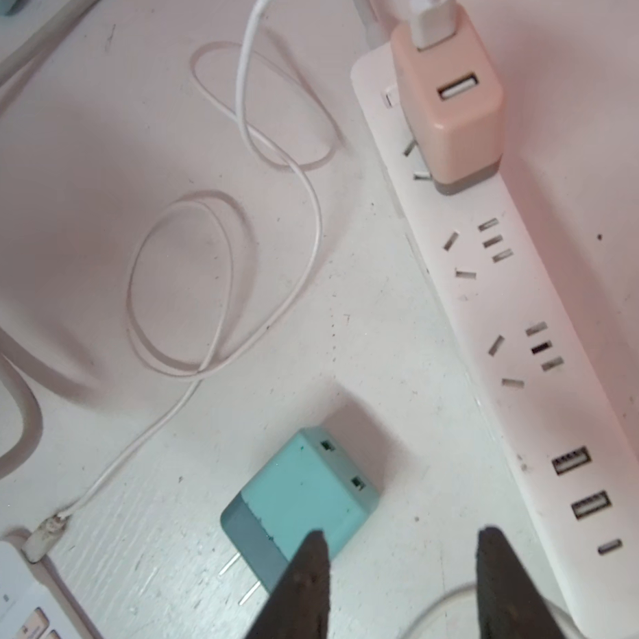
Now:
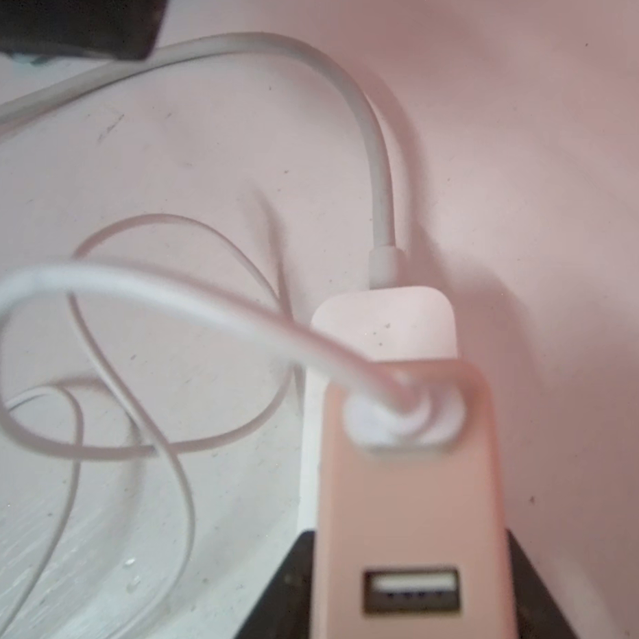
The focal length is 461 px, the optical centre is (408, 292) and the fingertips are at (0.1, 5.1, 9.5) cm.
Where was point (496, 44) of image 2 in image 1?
out of view
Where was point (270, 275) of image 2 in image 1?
[294, 77]
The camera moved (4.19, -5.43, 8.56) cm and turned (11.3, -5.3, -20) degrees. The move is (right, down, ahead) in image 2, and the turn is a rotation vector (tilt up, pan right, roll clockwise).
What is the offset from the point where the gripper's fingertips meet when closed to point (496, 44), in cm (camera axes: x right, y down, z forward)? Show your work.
Same point in image 1: out of view, so can't triangulate
Estimated depth: about 19.6 cm
Right of the camera: about 3.8 cm
Down from the camera: about -9.8 cm
Offset = (right, down, depth) - fingertips = (3.8, -9.8, 19.6) - (0.1, 5.1, 9.5) = (3.7, -14.9, 10.1) cm
Would closing now pinch that exact spot? no
